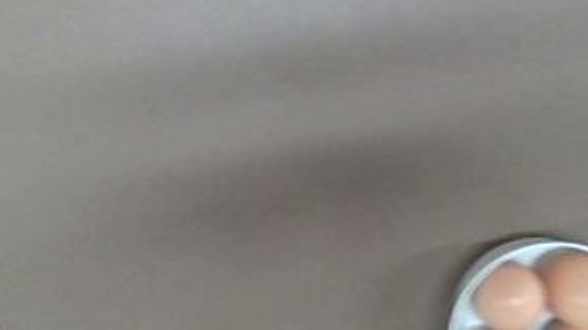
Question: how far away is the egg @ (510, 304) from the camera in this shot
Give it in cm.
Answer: 45 cm

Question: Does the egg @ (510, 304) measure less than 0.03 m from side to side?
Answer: No

